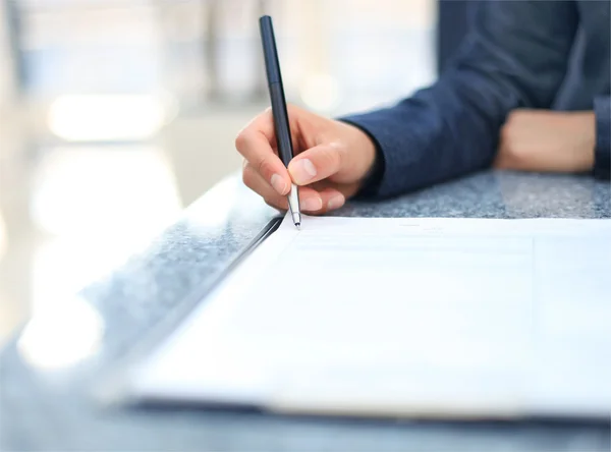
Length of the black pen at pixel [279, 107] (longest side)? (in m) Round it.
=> 0.13 metres
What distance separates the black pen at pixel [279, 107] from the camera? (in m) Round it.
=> 0.71 metres
